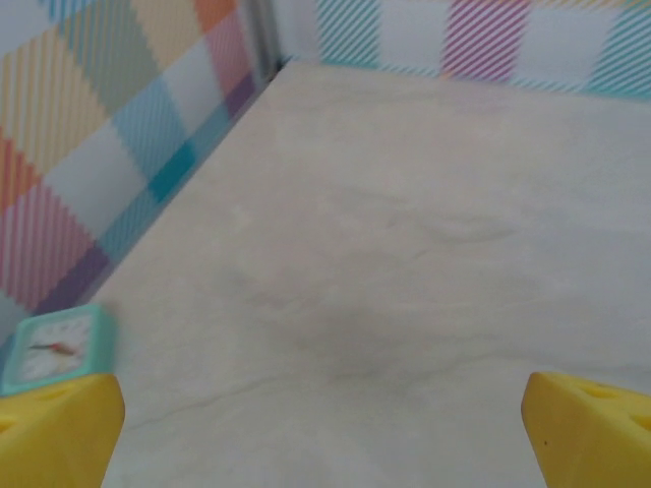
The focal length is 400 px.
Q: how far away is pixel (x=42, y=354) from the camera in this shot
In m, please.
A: approx. 0.283m
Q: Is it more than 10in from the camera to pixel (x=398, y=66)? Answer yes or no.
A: yes
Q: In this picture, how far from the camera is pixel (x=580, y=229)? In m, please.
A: approx. 0.339m
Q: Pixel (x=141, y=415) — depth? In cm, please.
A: approx. 27.8cm
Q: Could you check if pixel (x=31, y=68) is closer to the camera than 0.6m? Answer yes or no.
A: yes
